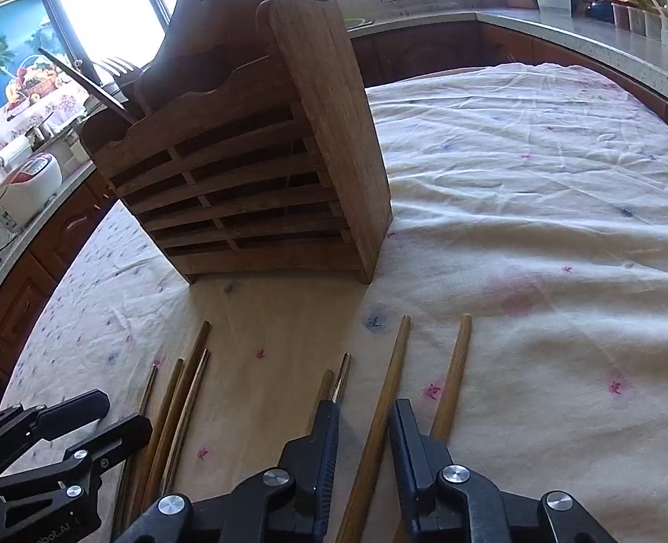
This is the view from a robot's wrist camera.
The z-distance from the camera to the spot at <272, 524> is 59 mm.
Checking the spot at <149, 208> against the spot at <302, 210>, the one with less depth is the spot at <302, 210>.
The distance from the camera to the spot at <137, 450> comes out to 143 mm.
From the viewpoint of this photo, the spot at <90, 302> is 288 mm away.
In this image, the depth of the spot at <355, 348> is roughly 149 mm.
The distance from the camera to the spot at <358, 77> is 153 mm.
